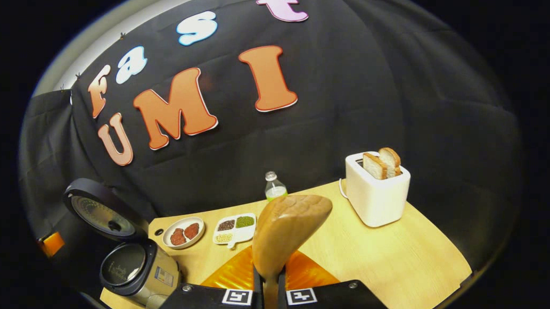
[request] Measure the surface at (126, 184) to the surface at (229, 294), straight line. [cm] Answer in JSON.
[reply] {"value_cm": 102.1}
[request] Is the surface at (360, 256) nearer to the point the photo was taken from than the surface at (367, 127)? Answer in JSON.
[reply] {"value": true}
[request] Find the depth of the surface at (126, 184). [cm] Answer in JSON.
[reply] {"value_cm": 67.5}
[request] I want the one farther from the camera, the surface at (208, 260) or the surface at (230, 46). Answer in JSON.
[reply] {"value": "surface at (230, 46)"}
